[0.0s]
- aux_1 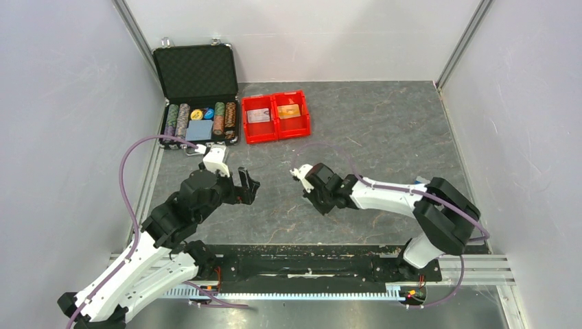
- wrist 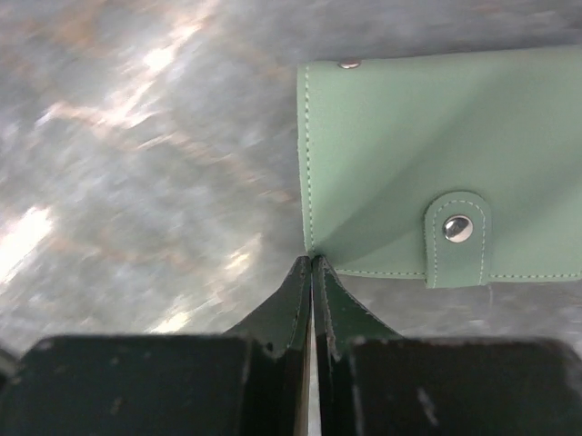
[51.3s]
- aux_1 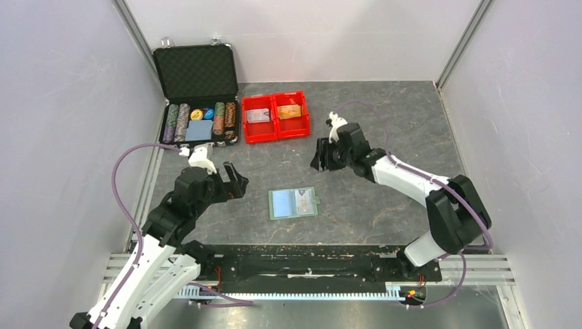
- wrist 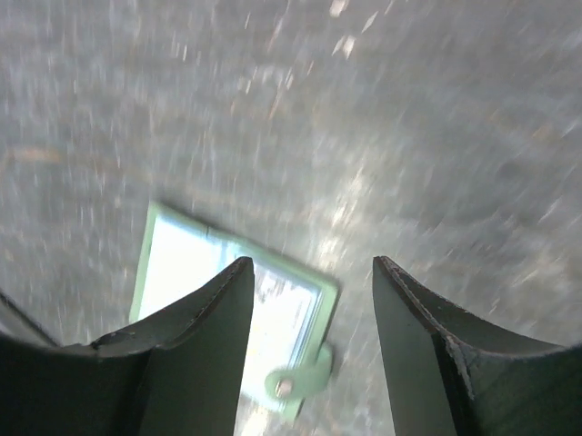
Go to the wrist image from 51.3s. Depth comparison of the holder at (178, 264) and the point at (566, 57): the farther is the holder at (178, 264).
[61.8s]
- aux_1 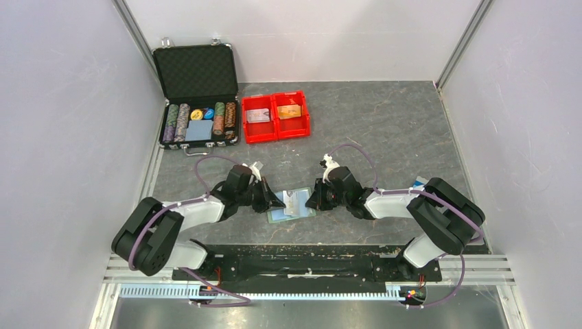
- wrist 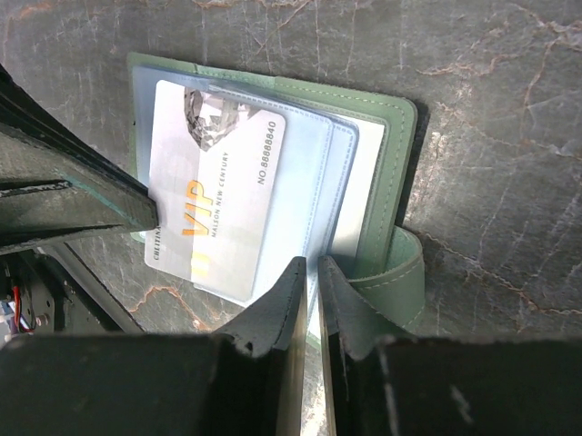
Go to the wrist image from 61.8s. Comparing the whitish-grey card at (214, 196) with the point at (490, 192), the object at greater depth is the whitish-grey card at (214, 196).
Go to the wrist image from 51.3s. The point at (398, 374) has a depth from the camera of 100 mm.
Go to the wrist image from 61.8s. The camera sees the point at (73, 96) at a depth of 269 mm.
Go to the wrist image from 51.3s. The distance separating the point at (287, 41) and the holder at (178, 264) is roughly 171 mm.
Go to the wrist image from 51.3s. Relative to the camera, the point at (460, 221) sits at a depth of 207 mm.
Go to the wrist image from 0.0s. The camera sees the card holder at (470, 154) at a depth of 117 mm.
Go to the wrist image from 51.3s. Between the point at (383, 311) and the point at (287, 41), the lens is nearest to the point at (383, 311).
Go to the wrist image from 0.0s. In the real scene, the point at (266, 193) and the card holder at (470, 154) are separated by 72 mm, point to point.
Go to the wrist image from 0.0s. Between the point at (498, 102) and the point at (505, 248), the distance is 49 mm.
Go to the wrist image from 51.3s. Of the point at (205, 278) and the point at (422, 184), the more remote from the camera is the point at (205, 278).
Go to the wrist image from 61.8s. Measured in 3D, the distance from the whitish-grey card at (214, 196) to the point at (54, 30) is 200 mm.
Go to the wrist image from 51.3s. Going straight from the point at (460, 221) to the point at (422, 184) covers 29 mm.
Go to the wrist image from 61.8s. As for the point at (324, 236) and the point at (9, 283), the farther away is the point at (9, 283).
